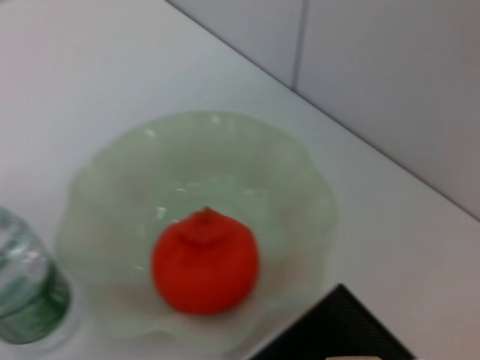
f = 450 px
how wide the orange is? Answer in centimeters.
Approximately 8.4 cm.
